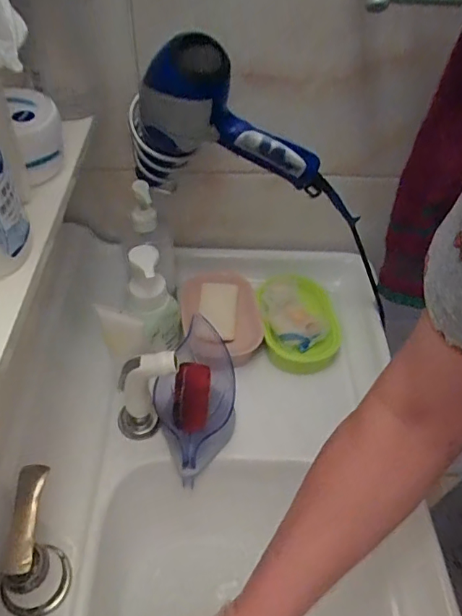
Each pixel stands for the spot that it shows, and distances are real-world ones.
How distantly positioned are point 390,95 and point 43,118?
42.1 cm

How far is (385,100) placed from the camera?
61.5 centimetres

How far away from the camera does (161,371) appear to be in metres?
0.531

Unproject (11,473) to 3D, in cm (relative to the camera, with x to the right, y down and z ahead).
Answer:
(-21.3, 16.1, 48.2)

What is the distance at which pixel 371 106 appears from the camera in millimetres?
616

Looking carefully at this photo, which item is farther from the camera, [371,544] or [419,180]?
[419,180]

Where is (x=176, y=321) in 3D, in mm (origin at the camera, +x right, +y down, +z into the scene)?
(-71, 18, 652)

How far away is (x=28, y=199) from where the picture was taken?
419 millimetres

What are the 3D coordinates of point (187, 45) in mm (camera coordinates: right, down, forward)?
(-41, -246, 465)

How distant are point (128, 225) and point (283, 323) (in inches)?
11.17

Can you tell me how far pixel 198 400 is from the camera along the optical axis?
0.569 m

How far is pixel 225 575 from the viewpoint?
0.572m

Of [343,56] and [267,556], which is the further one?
[343,56]

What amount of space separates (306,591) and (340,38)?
547 millimetres

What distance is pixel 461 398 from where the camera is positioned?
374 millimetres

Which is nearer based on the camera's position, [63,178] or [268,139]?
[63,178]

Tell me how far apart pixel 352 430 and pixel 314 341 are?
26.9 centimetres

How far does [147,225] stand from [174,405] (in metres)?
0.223

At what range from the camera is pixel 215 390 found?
0.602 meters

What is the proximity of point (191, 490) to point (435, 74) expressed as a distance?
0.592m

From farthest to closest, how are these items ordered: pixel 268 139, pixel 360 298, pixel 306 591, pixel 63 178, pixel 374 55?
pixel 360 298 → pixel 374 55 → pixel 268 139 → pixel 63 178 → pixel 306 591

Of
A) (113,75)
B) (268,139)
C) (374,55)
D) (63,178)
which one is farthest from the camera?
(113,75)

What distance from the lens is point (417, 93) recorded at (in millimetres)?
627
